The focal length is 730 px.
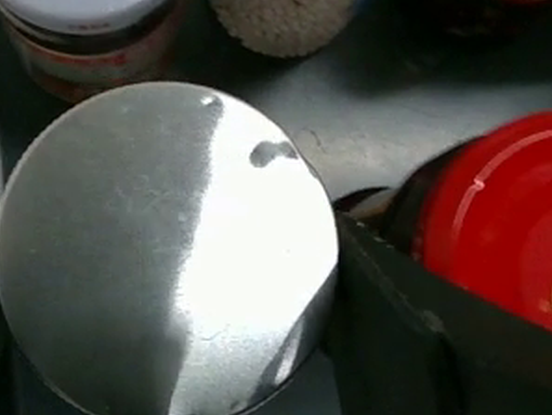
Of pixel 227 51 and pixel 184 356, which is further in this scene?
pixel 227 51

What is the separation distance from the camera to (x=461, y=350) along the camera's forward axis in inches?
3.25

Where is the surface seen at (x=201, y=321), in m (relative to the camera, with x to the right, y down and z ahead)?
(-0.012, 0.018, 0.115)

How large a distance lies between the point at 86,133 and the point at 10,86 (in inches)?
6.46

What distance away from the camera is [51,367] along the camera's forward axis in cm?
11.1

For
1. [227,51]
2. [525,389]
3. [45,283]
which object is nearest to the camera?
[525,389]

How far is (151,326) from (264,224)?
0.080ft

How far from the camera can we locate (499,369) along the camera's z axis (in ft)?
0.242

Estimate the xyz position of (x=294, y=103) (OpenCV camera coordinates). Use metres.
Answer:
(0.007, -0.041, 0.283)

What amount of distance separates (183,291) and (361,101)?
188mm

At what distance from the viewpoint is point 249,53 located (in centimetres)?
28.2

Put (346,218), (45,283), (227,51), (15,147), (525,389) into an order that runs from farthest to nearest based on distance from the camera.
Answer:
(227,51) > (15,147) > (346,218) > (45,283) > (525,389)

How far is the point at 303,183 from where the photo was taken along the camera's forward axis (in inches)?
4.78

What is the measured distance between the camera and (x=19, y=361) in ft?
0.828

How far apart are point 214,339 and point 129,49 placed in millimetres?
119

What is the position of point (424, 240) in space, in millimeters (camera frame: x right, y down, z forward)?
(28, 6, 146)

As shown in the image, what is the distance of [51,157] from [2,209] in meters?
0.011

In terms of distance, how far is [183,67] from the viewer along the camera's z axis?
0.276m

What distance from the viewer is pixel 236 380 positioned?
0.114 meters

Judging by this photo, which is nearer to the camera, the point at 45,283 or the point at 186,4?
the point at 45,283

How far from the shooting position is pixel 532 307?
5.74 inches

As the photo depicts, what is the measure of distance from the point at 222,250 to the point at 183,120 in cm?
2.3
